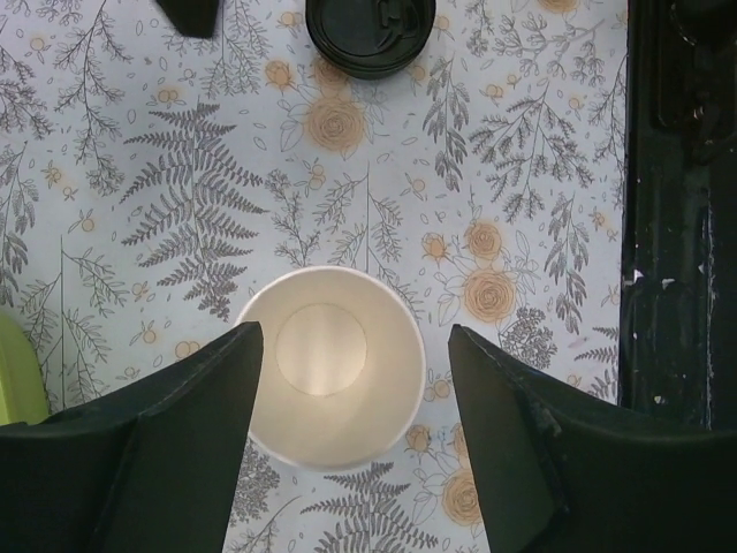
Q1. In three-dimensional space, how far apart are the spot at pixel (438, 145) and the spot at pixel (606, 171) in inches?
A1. 6

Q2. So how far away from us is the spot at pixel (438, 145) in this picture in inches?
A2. 14

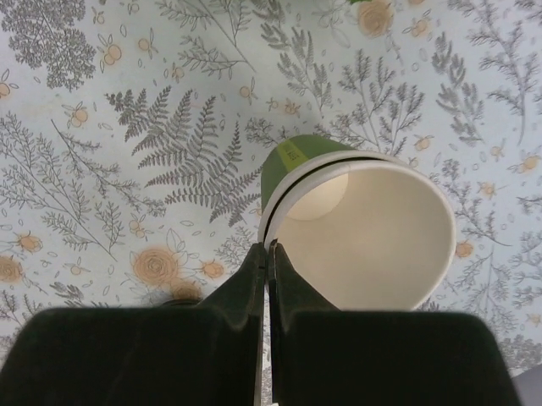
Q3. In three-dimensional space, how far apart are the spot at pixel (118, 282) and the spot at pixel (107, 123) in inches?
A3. 6

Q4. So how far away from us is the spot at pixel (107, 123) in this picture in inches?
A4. 11

